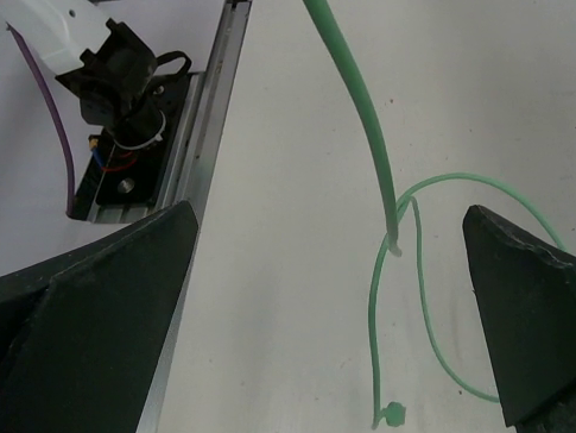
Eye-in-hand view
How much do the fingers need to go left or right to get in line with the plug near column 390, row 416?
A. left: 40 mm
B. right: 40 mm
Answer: B
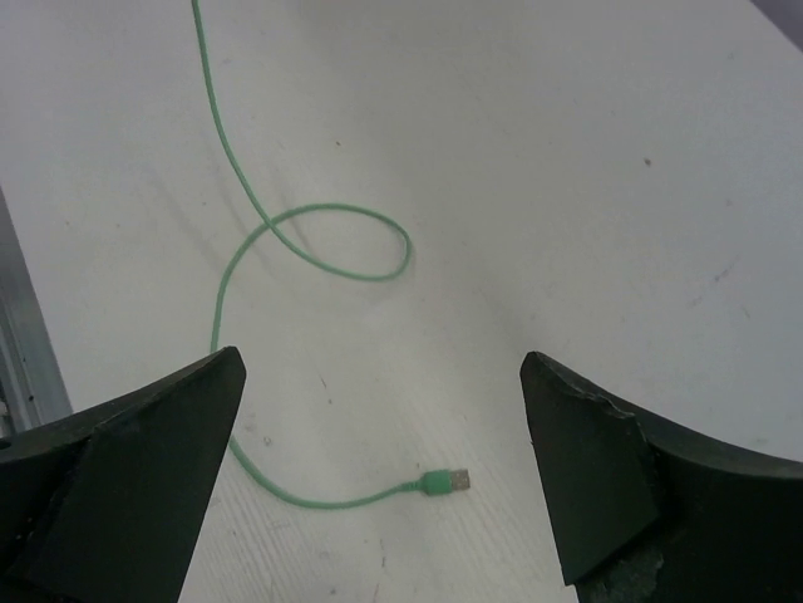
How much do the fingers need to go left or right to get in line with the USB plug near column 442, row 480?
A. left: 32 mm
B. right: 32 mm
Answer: B
